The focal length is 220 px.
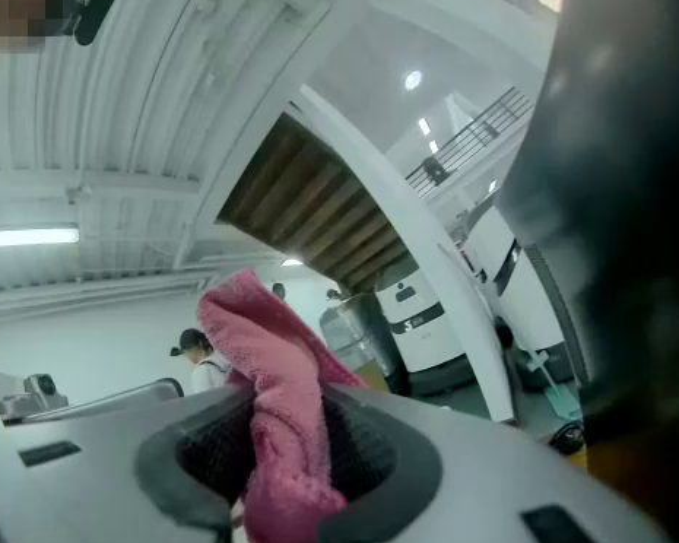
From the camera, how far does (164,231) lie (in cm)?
198.6

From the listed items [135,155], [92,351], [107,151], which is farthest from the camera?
[92,351]

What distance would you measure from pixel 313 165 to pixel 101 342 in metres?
3.094

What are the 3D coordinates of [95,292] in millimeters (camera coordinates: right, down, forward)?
(-2637, 231, 1494)

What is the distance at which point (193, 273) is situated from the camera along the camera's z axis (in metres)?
2.525

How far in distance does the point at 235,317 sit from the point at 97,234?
8.841ft

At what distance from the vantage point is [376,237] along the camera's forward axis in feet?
9.269

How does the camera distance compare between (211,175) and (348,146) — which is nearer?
(348,146)

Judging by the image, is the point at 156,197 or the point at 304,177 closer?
the point at 156,197

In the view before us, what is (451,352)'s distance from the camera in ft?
5.345

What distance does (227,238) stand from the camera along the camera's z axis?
2.472 metres

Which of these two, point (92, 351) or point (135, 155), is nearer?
point (135, 155)

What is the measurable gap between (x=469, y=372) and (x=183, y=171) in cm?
295.1

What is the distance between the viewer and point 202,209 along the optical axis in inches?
70.96

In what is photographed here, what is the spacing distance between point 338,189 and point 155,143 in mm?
1783

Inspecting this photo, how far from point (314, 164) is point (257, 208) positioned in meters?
0.809

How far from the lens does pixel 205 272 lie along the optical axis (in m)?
2.659

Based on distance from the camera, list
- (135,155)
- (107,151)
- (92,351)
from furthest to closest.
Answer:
(92,351), (135,155), (107,151)

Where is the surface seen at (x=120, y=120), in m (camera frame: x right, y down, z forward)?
(-1.449, -1.110, 0.875)

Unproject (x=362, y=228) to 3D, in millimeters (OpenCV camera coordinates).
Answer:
(289, -517, 2683)

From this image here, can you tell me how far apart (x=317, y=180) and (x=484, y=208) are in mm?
1545

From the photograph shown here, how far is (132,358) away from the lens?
172.5 cm

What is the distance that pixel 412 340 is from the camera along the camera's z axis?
1.797 m
